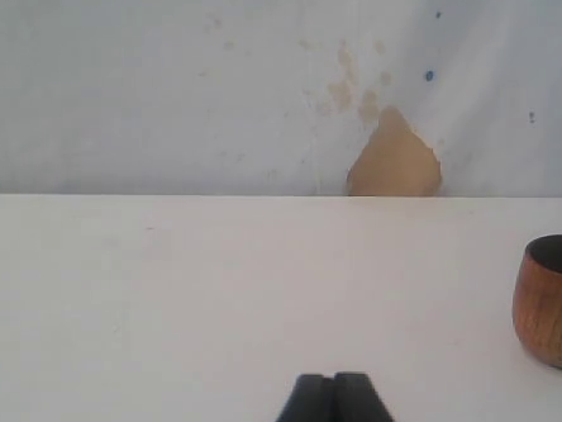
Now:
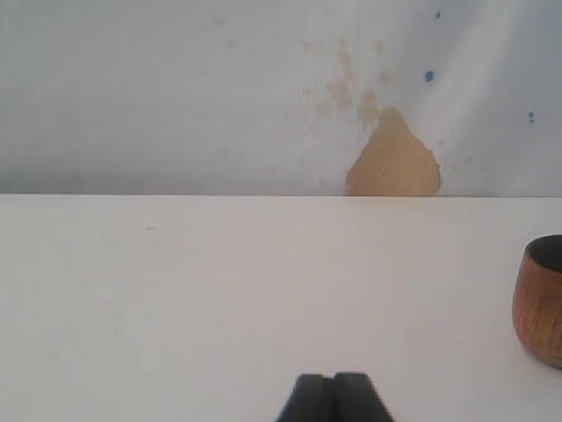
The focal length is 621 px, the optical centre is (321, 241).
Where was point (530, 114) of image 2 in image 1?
[531, 114]
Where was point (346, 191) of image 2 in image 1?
[347, 191]
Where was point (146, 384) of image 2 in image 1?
[146, 385]
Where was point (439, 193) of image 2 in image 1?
[440, 192]
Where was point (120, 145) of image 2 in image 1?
[121, 145]
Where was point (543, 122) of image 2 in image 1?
[543, 122]
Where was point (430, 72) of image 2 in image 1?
[431, 72]
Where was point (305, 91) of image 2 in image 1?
[306, 92]
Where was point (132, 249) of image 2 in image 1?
[133, 249]
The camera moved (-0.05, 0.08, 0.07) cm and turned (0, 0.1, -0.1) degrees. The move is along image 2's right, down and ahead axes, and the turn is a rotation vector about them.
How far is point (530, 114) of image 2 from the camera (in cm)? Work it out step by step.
In image 1: (531, 114)
Lens distortion: small
Corrected for the turn = (531, 114) rotated by (0, -0.1, 0.1) degrees = (530, 114)
Shift in x = 530 − 530 = 0 px, too small to triangulate
Depth by eye ≈ 72.7 cm
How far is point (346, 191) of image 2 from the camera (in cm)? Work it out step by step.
In image 1: (347, 191)
Lens distortion: small
Corrected for the turn = (347, 191) rotated by (0, -0.1, 0.1) degrees = (346, 191)
Shift in x = 346 − 346 = 0 px, too small to triangulate
Depth by eye ≈ 78.6 cm
